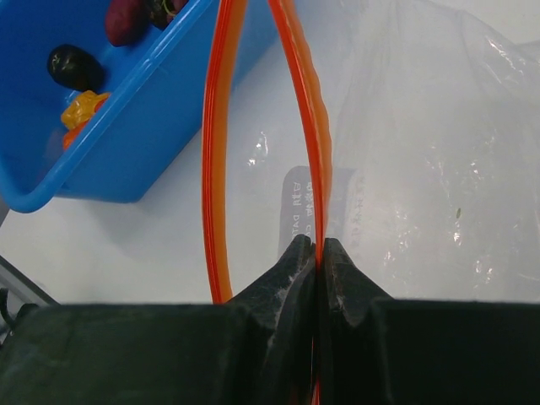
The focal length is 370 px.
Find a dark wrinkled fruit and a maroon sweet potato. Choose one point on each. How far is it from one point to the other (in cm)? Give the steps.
Dark wrinkled fruit: pixel (76, 69), depth: about 50.2 cm
Maroon sweet potato: pixel (125, 18), depth: about 49.1 cm
Offset across the image: about 9.9 cm
Depth offset = 50.2 - 49.1 = 1.1 cm
Total distance = sqrt(offset across the image^2 + depth offset^2) = sqrt(9.9^2 + 1.1^2) = 10.0 cm
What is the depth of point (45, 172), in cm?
40.9
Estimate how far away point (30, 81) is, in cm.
51.1
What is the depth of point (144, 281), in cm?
42.1
